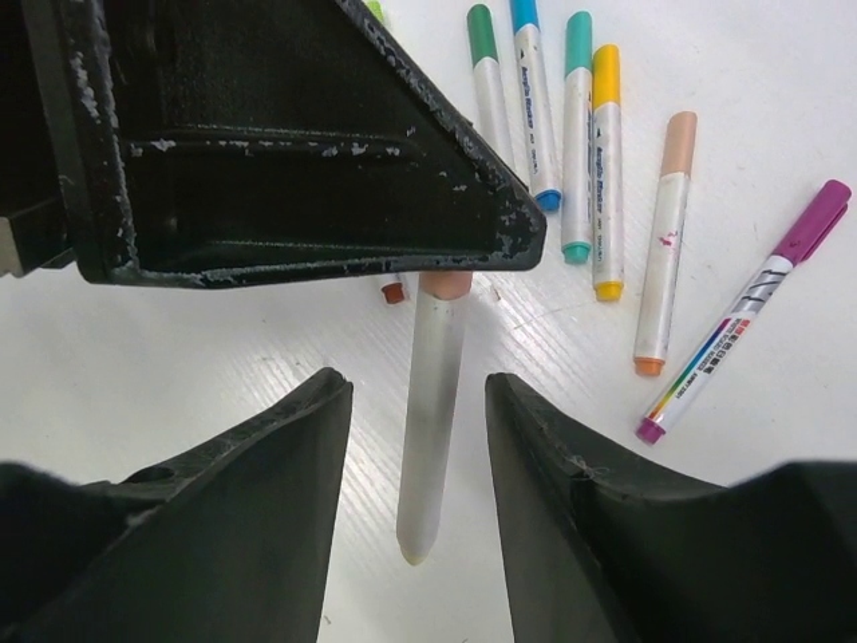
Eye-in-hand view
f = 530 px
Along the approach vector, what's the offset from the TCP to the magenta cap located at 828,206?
The fingertips would draw even with the magenta cap located at 828,206 after a forward move of 4.0 inches.
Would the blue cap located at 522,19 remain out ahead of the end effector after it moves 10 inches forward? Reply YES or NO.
NO
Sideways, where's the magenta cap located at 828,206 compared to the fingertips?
The side-to-side move that centers the gripper on the magenta cap located at 828,206 is 7.0 inches right.
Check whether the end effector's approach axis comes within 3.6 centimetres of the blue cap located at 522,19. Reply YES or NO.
NO
